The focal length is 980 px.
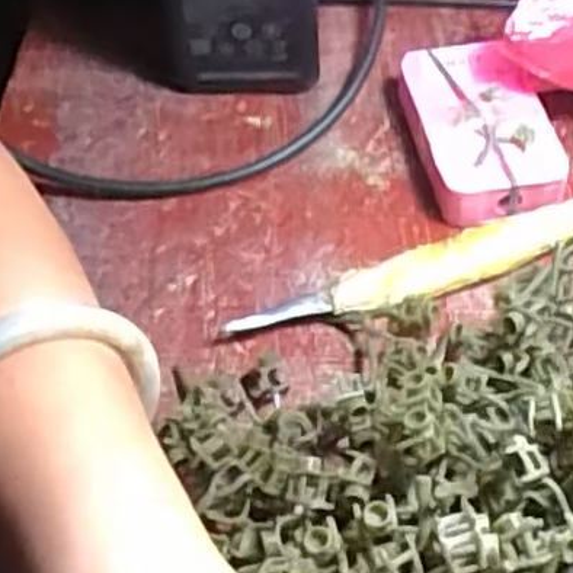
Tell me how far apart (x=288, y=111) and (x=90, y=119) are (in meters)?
0.073

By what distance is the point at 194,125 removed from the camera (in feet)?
1.233

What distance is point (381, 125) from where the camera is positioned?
0.370m

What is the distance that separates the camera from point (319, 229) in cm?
34.6

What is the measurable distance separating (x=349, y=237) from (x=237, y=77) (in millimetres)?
77

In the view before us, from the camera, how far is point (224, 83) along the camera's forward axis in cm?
37.5

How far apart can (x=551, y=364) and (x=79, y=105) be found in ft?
0.669

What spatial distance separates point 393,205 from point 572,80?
0.261 feet

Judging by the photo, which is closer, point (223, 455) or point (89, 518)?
point (89, 518)

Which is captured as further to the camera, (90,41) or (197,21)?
(90,41)

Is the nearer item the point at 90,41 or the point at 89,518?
the point at 89,518

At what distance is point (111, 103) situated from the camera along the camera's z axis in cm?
38.2

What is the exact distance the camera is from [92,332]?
25.2 centimetres

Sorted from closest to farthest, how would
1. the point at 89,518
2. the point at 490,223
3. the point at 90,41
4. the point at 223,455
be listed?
the point at 89,518
the point at 223,455
the point at 490,223
the point at 90,41

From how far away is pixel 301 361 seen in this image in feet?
1.035

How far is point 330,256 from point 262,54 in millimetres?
81

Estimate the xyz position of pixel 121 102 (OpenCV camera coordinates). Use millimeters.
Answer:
(-61, -69, 381)

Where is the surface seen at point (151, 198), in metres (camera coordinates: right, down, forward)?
(-0.046, -0.031, 0.352)

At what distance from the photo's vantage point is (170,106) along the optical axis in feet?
1.247

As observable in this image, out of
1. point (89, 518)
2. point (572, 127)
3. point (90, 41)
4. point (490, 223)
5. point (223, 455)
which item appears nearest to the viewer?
point (89, 518)

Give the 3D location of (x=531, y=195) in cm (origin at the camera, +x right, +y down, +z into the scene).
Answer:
(8.5, -3.2, 33.3)

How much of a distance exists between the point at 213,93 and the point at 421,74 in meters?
0.079

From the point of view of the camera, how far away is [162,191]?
0.353 m
